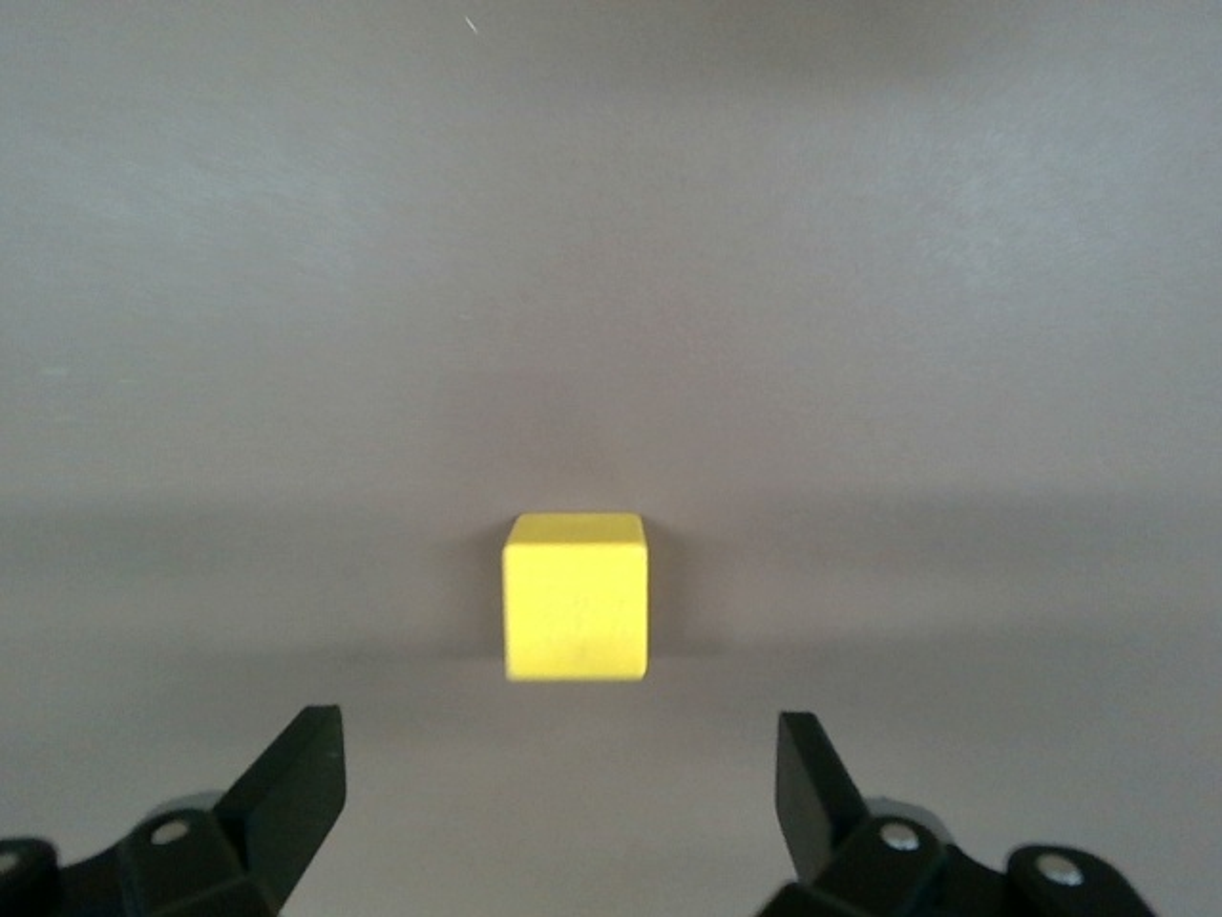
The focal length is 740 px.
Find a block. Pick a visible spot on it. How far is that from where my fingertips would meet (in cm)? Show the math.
Where the fingertips would meet: pixel (567, 730), depth ≈ 16.4 cm
Block: pixel (575, 595), depth ≈ 25.5 cm
Forward = object depth - fingertip depth = 25.5 - 16.4 = 9.1 cm
Right of the fingertips ≈ -0.3 cm
Down from the fingertips ≈ -1.4 cm
Straight-line distance = √(forward² + right² + down²) = √(9.1² + (-0.3)² + (-1.4)²) = 9.2 cm
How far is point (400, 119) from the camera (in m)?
0.27
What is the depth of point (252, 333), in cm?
28.6
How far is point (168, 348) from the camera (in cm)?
28.7
